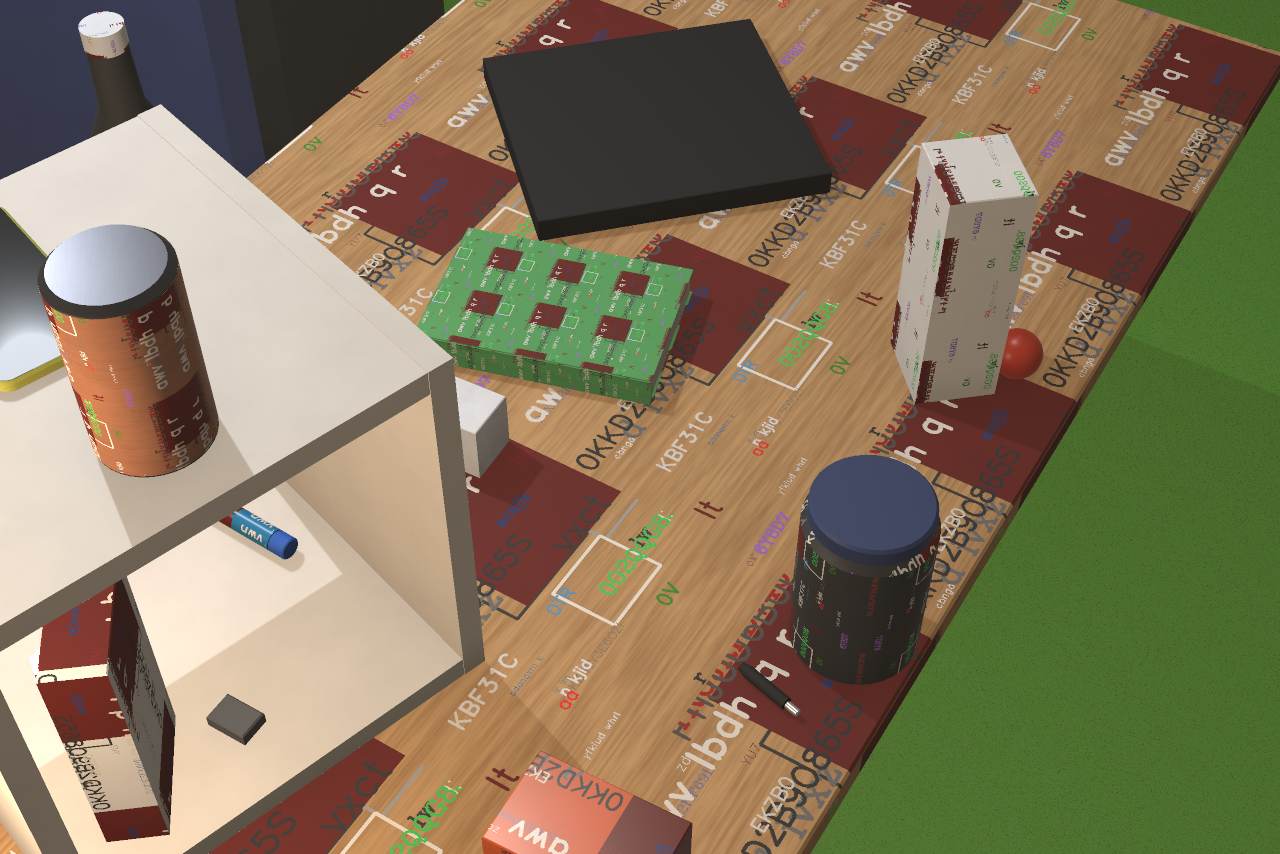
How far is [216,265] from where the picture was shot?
1007 mm

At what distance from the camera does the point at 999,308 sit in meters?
1.270

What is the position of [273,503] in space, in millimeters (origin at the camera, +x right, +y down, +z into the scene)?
(-264, 55, 1240)

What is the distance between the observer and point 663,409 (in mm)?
1329

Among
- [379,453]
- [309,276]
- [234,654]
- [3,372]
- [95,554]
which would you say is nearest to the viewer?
[95,554]

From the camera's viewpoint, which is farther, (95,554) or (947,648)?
(947,648)

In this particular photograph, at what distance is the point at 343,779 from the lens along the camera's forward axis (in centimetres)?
110.7

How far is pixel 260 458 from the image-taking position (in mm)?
905

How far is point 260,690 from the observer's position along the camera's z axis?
3.714 ft

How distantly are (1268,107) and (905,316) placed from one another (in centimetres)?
204.4

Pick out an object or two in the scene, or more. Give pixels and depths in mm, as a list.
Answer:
- book (558, 314): 1362 mm
- box (651, 129): 1527 mm

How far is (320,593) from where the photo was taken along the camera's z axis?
118.6 cm

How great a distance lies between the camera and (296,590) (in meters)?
1.187

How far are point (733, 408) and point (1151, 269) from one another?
0.390 metres

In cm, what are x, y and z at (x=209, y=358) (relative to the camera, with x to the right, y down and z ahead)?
(-23.8, -3.8, 95.5)

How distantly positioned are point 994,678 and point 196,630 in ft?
4.409

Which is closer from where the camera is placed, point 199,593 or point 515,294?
point 199,593

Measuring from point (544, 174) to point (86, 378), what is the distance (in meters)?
0.698
